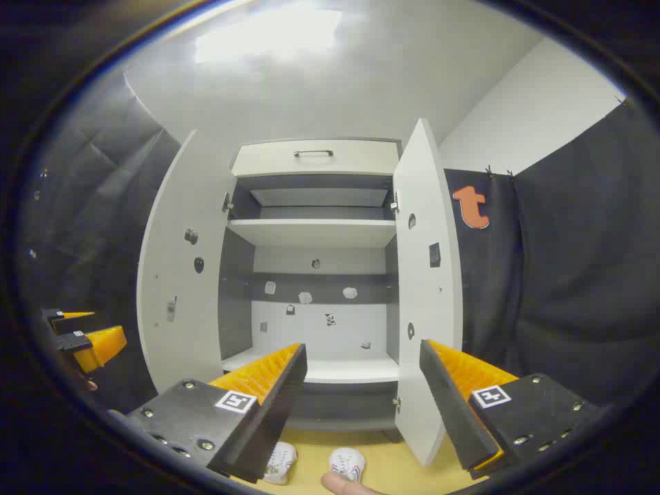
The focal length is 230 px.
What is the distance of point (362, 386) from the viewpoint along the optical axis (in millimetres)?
612

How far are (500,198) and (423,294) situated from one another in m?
1.075

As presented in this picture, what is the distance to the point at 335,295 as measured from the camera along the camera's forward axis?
755 mm

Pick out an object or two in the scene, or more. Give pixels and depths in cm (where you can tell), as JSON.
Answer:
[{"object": "yellow floor", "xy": [393, 460]}, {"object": "shoe cabinet", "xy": [317, 275], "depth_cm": 78.0}]

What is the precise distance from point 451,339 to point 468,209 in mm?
1002

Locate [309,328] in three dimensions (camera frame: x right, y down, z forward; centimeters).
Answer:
(-8.1, 32.4, 72.9)

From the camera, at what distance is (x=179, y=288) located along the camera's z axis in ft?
1.155

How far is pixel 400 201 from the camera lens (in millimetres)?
507

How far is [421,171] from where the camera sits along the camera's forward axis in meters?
0.364

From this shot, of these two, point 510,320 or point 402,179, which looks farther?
point 510,320

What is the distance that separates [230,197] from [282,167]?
0.181 meters

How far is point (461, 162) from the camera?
167.5 centimetres

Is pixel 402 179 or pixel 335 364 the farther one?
pixel 335 364

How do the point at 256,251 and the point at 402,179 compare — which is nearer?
the point at 402,179

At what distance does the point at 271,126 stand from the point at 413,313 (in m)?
2.344

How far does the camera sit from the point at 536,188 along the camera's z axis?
77.5cm

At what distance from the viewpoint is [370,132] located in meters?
2.052

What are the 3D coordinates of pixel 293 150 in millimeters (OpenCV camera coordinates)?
(-123, -345, 633)
